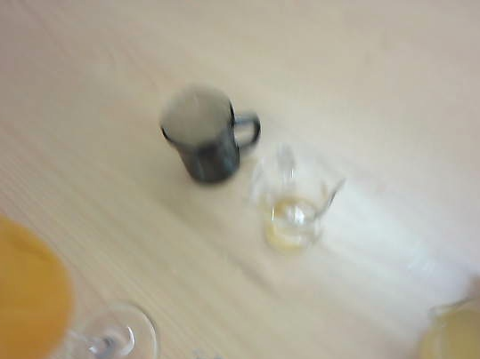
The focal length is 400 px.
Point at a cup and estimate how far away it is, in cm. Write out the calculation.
Location: (199, 122)
Edge pixels: (167, 106), (240, 157)
Size in pixels = √((240 - 167)² + (157 - 106)²) = 89 px
Real size ≈ 7.6 cm
Distance = focal length × real size / size in pixels = 400 × 7.6 / 89 = 34.2 cm
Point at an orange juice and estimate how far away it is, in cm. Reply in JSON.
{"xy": [470, 353], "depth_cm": 26.1}
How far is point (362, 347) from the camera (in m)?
0.296
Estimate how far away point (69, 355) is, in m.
0.319
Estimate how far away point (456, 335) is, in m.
0.268
